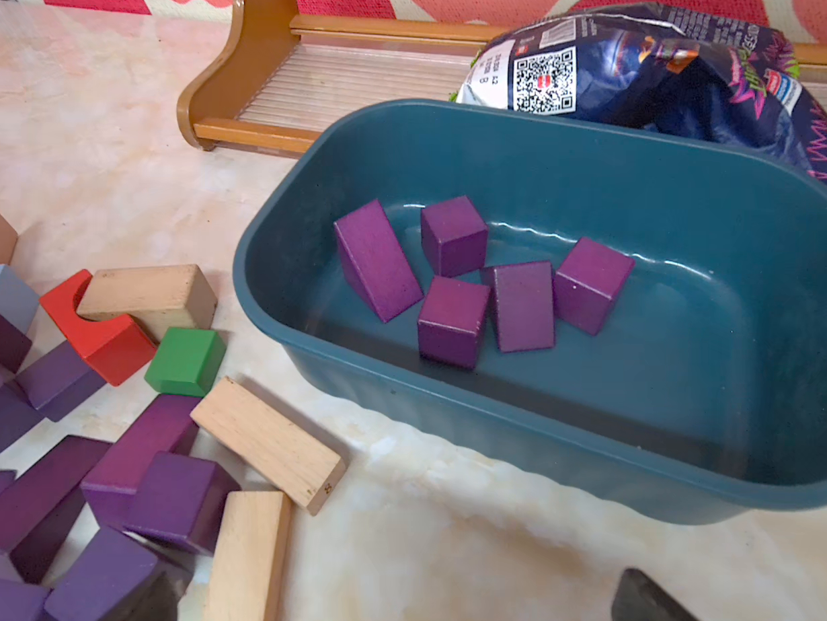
Operator: If a hand at the photo's centre retreats from the red arch block at [103, 342], does it go left or right?
Robot: right
Operator: Which gripper side, left or right, should face the green block at [187, 362] for a sideways push, as the camera sees it?
Robot: left
Operator: To come at the green block at [187, 362] from its side facing the gripper, should you approach it from its left or right, in the camera's view?
Robot: right
